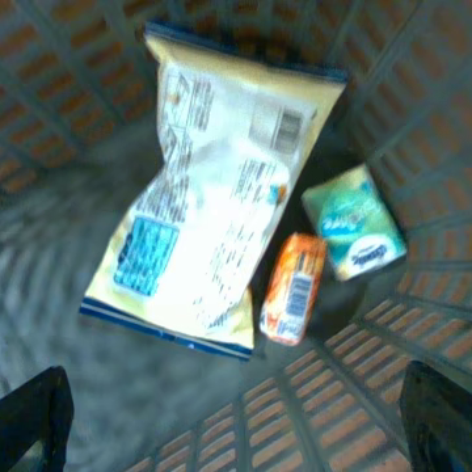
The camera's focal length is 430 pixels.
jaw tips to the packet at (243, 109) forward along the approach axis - 8.5 inches
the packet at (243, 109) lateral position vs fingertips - 0.1 inches to the right
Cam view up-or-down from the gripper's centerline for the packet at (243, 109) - up
